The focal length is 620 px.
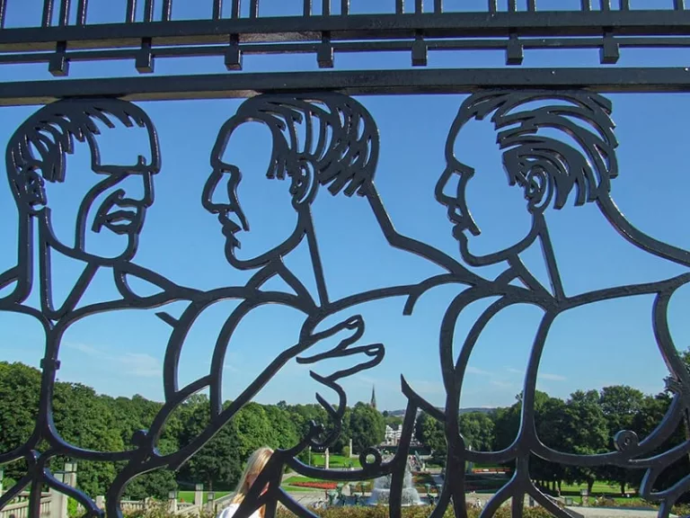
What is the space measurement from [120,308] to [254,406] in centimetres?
3705

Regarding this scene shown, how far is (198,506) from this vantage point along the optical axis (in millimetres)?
21500

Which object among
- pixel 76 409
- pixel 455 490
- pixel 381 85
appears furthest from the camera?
pixel 76 409

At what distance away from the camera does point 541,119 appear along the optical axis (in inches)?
103

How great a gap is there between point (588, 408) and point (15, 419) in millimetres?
23304

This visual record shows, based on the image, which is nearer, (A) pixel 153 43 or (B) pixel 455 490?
(B) pixel 455 490

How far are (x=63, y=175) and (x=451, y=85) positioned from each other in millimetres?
1740

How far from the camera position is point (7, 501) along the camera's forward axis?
8.23 ft

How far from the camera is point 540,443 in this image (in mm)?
2273

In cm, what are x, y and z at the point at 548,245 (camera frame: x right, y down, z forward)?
(80, -5, 246)

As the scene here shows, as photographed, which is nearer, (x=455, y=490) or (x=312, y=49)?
(x=455, y=490)

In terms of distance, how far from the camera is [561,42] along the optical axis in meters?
2.61

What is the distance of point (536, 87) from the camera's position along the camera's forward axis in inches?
104

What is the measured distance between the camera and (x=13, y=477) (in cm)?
2355

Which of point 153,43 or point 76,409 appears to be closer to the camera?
point 153,43

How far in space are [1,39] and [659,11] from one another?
288 centimetres

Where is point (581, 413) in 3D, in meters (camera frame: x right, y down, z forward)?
(9.53, 6.21, 25.06)

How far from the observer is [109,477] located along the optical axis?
101 ft

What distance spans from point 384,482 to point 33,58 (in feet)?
77.8

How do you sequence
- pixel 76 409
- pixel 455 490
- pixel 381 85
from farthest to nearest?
pixel 76 409
pixel 381 85
pixel 455 490

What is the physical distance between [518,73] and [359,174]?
799 millimetres

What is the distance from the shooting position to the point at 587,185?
2.54m

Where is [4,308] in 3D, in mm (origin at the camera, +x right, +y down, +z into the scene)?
(-1422, 205, 2602)
